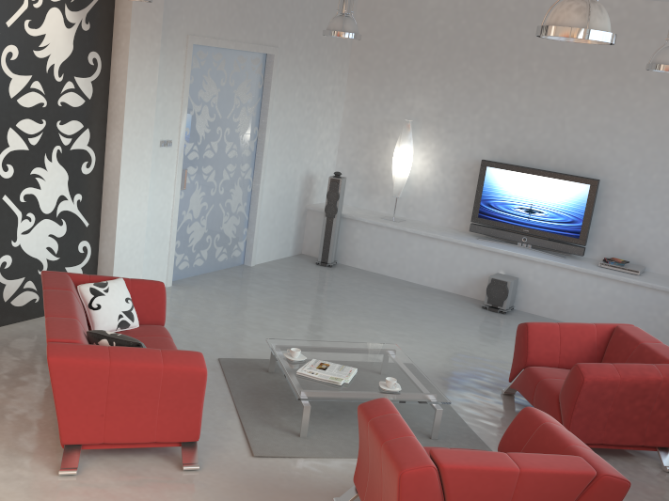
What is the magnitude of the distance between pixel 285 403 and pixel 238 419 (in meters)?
0.47

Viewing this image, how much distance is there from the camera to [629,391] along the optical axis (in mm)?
5737

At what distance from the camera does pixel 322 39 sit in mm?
10213

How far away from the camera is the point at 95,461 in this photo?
4883mm

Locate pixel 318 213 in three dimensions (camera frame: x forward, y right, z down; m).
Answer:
(10.74, -0.21, -0.47)

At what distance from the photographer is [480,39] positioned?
1004cm

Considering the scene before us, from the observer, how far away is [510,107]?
32.7 feet

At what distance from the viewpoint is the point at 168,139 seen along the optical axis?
8.14 m

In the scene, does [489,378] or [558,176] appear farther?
[558,176]

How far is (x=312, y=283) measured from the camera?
9536 mm

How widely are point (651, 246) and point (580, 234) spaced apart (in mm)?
765

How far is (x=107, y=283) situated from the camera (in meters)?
6.02

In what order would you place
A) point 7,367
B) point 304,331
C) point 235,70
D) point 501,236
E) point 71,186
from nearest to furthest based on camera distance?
point 7,367
point 71,186
point 304,331
point 235,70
point 501,236

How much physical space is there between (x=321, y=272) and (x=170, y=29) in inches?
139

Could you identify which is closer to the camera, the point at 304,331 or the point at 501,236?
the point at 304,331

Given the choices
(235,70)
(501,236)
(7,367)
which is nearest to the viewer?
(7,367)

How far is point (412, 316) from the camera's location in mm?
8771

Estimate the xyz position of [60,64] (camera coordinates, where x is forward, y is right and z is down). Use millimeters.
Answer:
(6787, -2249, -1531)

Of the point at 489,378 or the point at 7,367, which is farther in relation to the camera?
the point at 489,378

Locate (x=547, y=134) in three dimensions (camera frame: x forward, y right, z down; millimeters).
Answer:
(9791, 2449, -1334)

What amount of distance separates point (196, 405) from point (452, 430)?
6.66ft

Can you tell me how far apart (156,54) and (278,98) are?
241cm

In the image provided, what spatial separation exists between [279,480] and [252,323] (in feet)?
9.69
